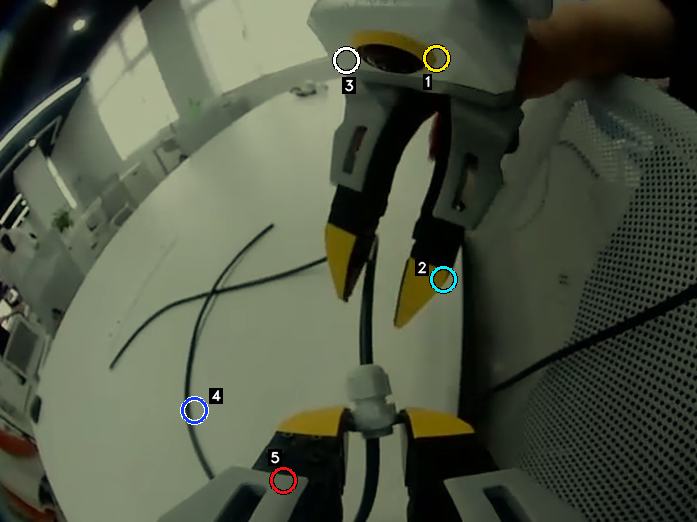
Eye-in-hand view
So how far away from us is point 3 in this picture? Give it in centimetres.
9.4

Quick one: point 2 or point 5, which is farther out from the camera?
point 2

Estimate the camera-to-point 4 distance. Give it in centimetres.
24.4

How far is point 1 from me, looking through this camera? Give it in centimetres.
6.9

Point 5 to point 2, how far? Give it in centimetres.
11.1

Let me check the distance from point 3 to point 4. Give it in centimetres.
33.7

